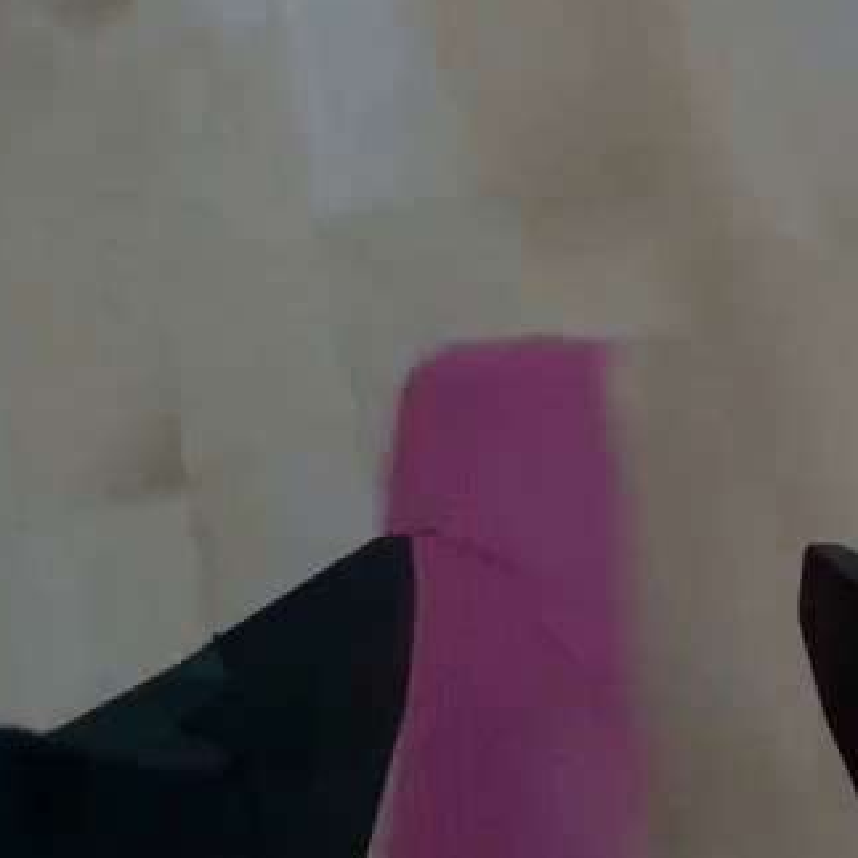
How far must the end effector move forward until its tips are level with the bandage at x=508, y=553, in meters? About 0.075 m along the axis.
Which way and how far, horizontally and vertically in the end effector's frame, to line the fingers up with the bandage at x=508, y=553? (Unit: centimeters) You'd move 1.5 cm left and 3.9 cm down.
